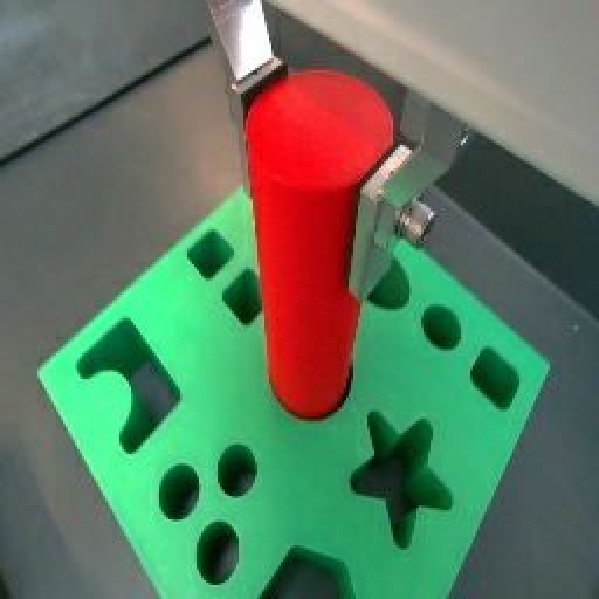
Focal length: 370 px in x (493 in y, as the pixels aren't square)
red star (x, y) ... no red star in view
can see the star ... true
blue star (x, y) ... can't see any blue star
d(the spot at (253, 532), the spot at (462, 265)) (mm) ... 250
